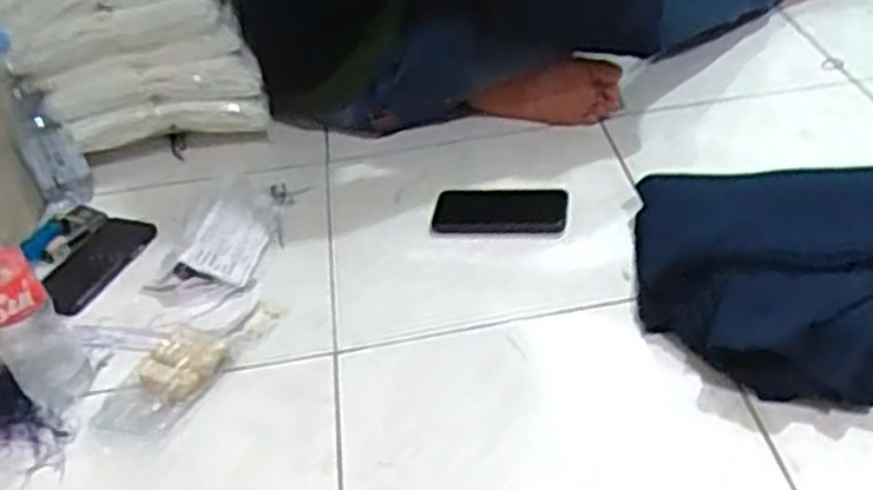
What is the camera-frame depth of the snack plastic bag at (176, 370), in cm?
90.3
